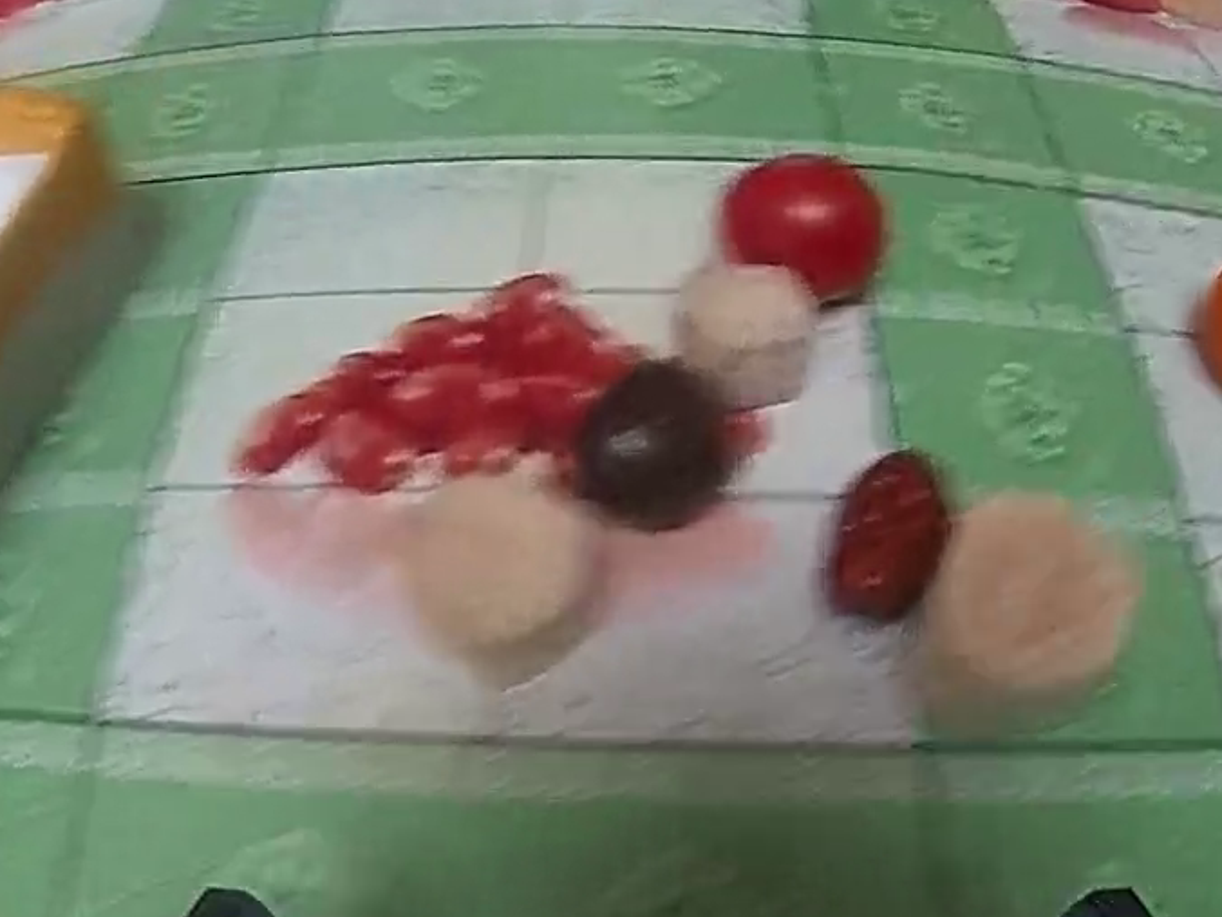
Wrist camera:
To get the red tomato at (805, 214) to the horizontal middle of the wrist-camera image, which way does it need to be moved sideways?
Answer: left
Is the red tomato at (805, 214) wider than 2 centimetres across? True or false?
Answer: true
